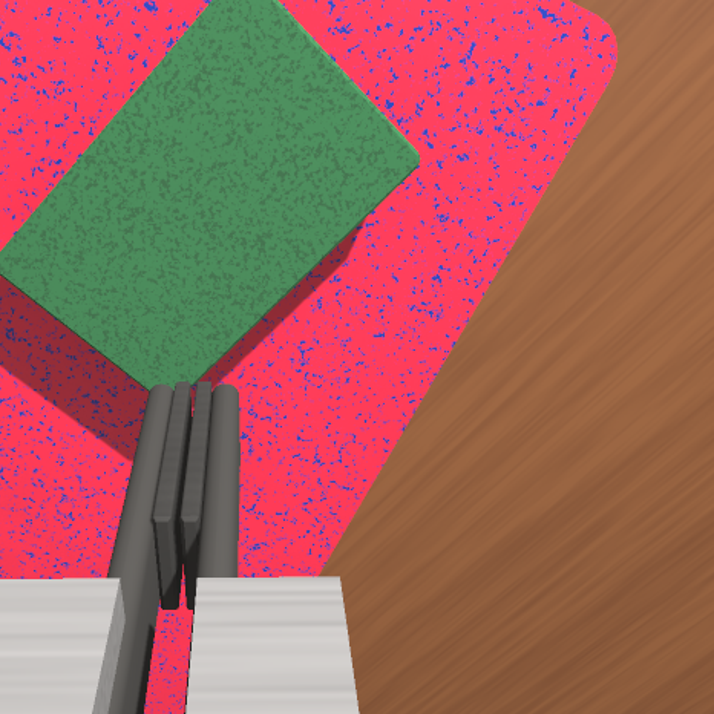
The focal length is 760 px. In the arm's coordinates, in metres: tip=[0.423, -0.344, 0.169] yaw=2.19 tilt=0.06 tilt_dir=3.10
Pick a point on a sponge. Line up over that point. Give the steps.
Sponge: at (207, 195)
Spot straight below the gripper: (205, 235)
Offset right in the image ~ 0.001 m
Offset up in the image ~ 0.012 m
Image right, in the arm's axes = (cos(yaw), sin(yaw)) = (cos(2.19), sin(2.19)) = (-0.580, 0.814)
Image up, in the arm's axes = (-sin(yaw), cos(yaw)) = (-0.814, -0.580)
Move = offset right * image right + offset up * image up = 0.001 * (-0.580, 0.814) + 0.012 * (-0.814, -0.580) = (-0.010, -0.006) m
Goal = tip + move = (0.423, -0.344) + (-0.010, -0.006) = (0.413, -0.350) m
Distance to move = sqrt((-0.010)**2 + (-0.006)**2) = 0.012 m
Lined up before moving (within 0.02 m)? 0.012 < 0.02, so yes
